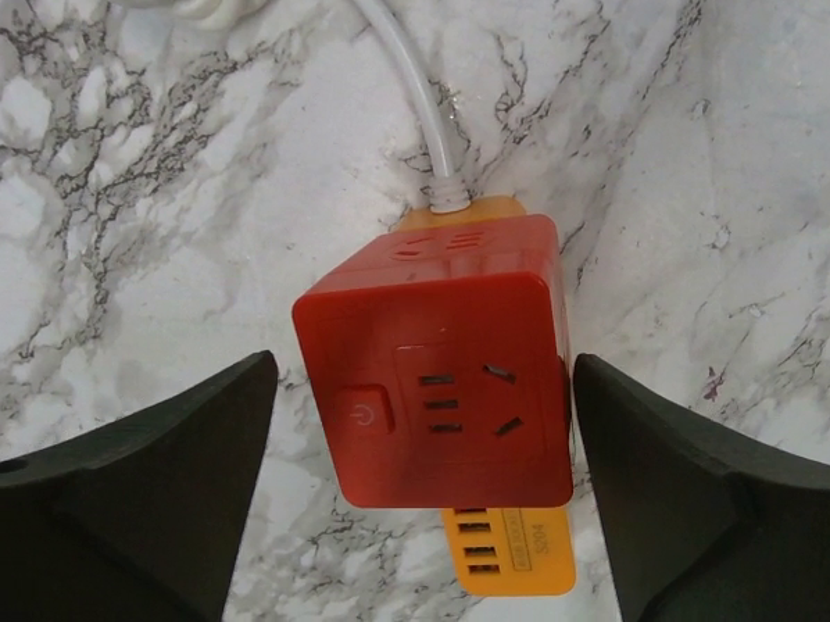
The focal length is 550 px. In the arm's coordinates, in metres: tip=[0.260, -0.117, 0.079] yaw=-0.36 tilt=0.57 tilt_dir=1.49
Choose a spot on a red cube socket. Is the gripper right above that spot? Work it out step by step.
Red cube socket: at (444, 386)
Spot straight below the gripper: (424, 364)
Offset right in the image ~ 0.010 m
Offset up in the image ~ 0.008 m (measured in the arm's xy plane; from this camera angle, the point appears below the landing spot)
Image right, in the arm's axes = (cos(yaw), sin(yaw)) = (cos(-0.36), sin(-0.36)) = (0.936, -0.352)
Image up, in the arm's axes = (-sin(yaw), cos(yaw)) = (0.352, 0.936)
Move = offset right * image right + offset up * image up = 0.010 * (0.936, -0.352) + 0.008 * (0.352, 0.936) = (0.012, 0.004) m
Goal = tip + move = (0.260, -0.117) + (0.012, 0.004) = (0.272, -0.113) m
Length of the move = sqrt(0.012**2 + 0.004**2) = 0.013 m
Lined up (within 0.02 m)? 0.013 < 0.02, so yes
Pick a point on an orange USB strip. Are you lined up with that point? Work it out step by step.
Orange USB strip: at (517, 553)
Spot straight below the gripper: (424, 364)
Offset right in the image ~ 0.028 m
Offset up in the image ~ -0.099 m
Image right, in the arm's axes = (cos(yaw), sin(yaw)) = (cos(-0.36), sin(-0.36)) = (0.936, -0.352)
Image up, in the arm's axes = (-sin(yaw), cos(yaw)) = (0.352, 0.936)
Move = offset right * image right + offset up * image up = 0.028 * (0.936, -0.352) + (-0.099) * (0.352, 0.936) = (-0.009, -0.103) m
Goal = tip + move = (0.260, -0.117) + (-0.009, -0.103) = (0.251, -0.220) m
Length of the move = sqrt((-0.009)**2 + (-0.103)**2) = 0.103 m
Lined up (within 0.02 m)? 0.103 >= 0.02, so no
